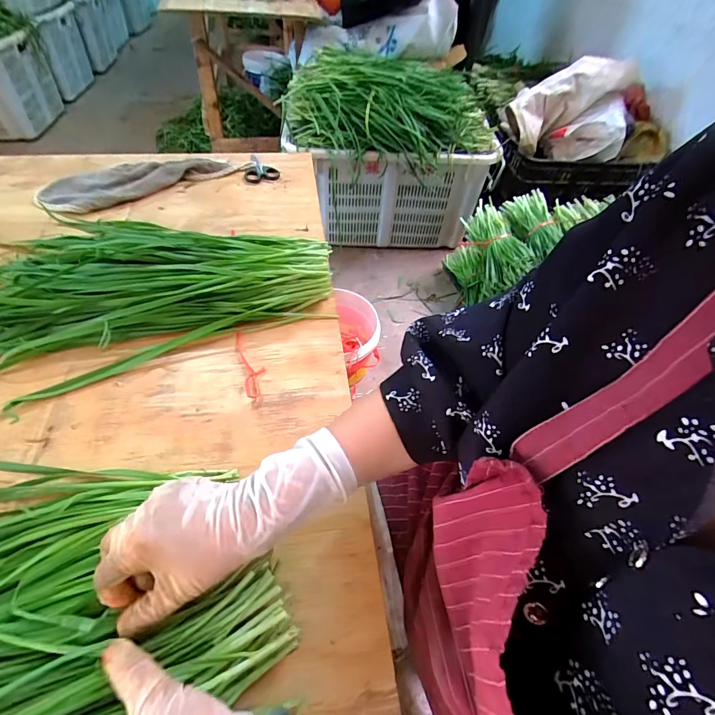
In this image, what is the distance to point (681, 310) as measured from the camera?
0.611ft

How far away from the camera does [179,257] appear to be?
19.96 inches

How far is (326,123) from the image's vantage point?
1.21 m

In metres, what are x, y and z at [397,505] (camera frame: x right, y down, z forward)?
(0.040, 0.147, 0.388)

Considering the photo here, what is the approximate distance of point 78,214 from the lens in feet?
2.02

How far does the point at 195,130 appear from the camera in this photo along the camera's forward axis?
202.1 centimetres

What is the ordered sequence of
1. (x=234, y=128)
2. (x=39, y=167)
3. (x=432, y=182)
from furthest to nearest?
1. (x=234, y=128)
2. (x=432, y=182)
3. (x=39, y=167)

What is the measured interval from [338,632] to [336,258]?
137.6 centimetres

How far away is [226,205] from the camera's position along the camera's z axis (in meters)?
0.66

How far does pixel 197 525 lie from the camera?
255mm

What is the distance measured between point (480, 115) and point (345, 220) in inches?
23.60

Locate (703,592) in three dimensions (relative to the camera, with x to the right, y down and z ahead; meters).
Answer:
(0.131, 0.089, 0.148)

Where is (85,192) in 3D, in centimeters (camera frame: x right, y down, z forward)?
(-45.3, -27.5, 64.8)

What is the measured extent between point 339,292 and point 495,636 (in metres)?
0.92

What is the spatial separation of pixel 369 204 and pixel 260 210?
0.80m

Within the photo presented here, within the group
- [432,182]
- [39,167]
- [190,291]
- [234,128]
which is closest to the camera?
[190,291]

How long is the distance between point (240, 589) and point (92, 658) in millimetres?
95

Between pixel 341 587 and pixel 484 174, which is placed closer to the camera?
pixel 341 587

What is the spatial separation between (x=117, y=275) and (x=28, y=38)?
7.240ft

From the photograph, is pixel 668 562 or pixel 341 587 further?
pixel 341 587

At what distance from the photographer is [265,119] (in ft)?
6.62

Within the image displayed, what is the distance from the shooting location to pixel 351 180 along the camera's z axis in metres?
1.29

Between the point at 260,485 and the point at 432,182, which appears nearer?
the point at 260,485
